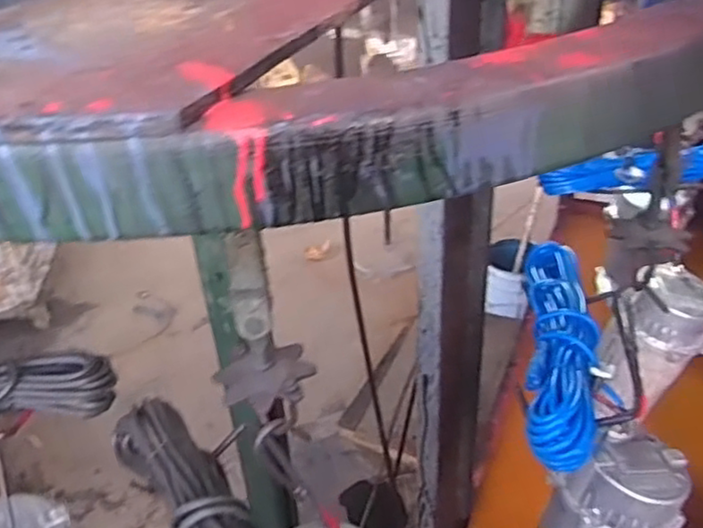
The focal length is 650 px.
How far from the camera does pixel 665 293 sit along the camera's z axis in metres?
1.048

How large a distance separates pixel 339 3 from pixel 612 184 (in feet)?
2.181

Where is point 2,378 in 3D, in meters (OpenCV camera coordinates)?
(-0.368, 0.121, 0.687)

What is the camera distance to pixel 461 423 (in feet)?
4.791

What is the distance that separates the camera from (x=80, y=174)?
1.180 feet

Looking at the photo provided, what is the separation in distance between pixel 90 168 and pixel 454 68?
22.5 centimetres

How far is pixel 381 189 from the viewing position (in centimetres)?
38.7

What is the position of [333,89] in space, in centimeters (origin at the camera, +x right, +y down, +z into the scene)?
(-1.1, -10.2, 38.2)

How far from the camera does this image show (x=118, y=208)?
371 mm

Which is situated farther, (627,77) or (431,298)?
(431,298)

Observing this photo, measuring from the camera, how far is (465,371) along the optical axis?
135.7 cm

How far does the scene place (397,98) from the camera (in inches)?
14.65

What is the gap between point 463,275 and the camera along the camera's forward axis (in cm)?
121.6

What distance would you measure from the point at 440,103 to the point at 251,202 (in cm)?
12.2

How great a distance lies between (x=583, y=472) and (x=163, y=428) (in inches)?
20.63

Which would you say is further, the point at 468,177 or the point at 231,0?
the point at 231,0

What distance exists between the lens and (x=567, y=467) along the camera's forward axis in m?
0.594

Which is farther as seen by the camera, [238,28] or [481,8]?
[481,8]

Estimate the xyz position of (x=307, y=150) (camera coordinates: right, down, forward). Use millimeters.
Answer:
(-25, -63, 364)

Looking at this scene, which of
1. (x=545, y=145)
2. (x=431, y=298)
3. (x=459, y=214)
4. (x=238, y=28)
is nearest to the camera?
(x=545, y=145)

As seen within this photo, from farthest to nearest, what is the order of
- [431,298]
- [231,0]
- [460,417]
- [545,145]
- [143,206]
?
[460,417], [431,298], [231,0], [545,145], [143,206]

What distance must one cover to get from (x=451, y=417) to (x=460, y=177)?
1.133 meters

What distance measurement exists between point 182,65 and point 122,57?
0.165 ft
